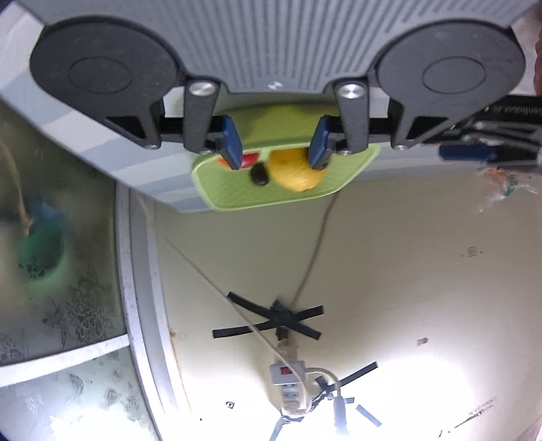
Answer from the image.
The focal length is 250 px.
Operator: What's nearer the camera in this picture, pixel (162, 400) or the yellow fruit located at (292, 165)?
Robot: The yellow fruit located at (292, 165).
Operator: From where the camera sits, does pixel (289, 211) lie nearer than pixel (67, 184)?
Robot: No.
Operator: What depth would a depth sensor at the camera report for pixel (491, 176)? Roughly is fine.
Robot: Approx. 0.51 m.
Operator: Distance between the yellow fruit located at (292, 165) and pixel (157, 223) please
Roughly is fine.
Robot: Approx. 0.41 m.
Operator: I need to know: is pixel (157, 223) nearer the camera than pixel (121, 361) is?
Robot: No.
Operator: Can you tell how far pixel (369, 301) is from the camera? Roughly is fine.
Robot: Approx. 0.50 m.
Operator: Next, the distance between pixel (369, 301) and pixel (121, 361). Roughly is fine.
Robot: Approx. 0.52 m.
